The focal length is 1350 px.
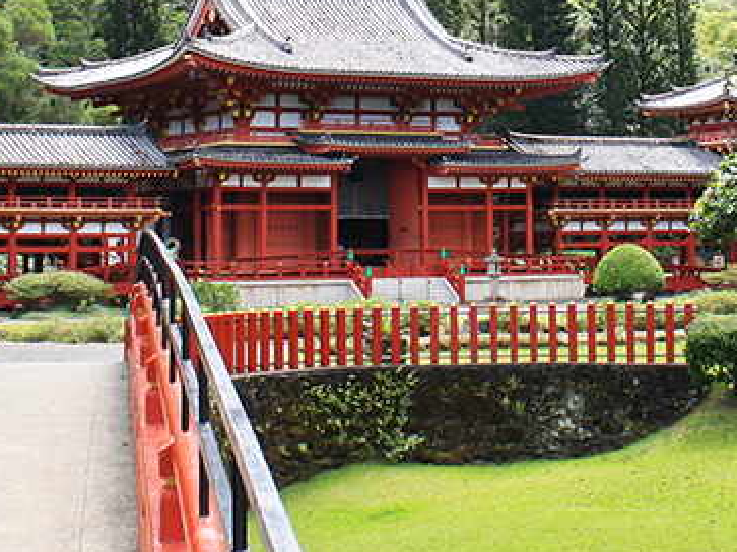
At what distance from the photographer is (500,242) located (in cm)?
3222

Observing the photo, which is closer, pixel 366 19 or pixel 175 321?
pixel 175 321

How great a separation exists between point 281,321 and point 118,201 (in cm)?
1341

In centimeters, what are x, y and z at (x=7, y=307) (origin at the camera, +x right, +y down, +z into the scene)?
(-673, 53, 2688)

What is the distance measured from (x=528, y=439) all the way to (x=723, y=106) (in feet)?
74.2

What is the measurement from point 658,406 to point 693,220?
16.5 ft

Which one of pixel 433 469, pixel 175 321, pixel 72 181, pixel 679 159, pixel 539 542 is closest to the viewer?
pixel 175 321

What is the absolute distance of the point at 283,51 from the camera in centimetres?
2831

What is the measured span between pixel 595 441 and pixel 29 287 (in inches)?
530

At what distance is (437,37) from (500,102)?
237cm

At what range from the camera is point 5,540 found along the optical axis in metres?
6.09

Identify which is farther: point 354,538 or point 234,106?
point 234,106

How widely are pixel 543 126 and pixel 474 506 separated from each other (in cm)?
3838

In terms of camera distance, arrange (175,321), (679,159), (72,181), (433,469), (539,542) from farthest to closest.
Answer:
(679,159) → (72,181) → (433,469) → (539,542) → (175,321)

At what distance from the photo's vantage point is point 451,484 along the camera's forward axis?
14.7 meters

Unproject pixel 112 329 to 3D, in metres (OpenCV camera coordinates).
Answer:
(-4.10, 0.83, 23.06)

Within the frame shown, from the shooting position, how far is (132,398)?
929cm

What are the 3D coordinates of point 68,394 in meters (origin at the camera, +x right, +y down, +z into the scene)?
(-2.18, 0.85, 10.52)

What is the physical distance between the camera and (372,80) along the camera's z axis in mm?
28578

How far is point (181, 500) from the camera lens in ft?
14.7

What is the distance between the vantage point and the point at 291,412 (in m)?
15.8

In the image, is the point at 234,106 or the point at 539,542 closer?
the point at 539,542

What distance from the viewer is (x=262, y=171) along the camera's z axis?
28.2 m
